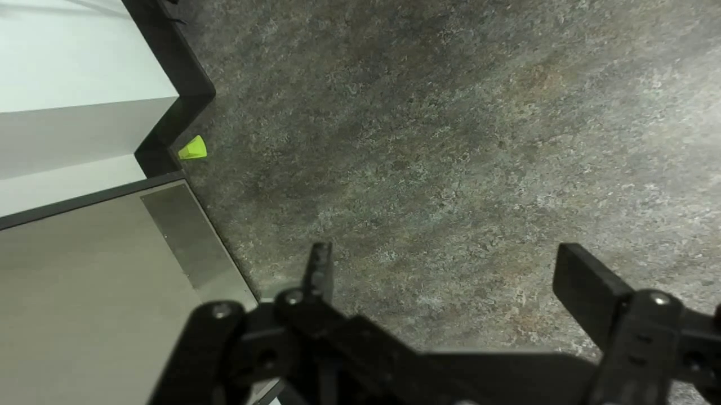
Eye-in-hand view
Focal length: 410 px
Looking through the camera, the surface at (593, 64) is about 1.00 m away.
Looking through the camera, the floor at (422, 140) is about 1.26 m away.
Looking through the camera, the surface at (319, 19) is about 1.31 m away.
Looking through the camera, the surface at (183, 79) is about 1.53 m away.
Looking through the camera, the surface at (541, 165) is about 1.12 m away.
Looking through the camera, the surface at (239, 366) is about 0.11 m away.
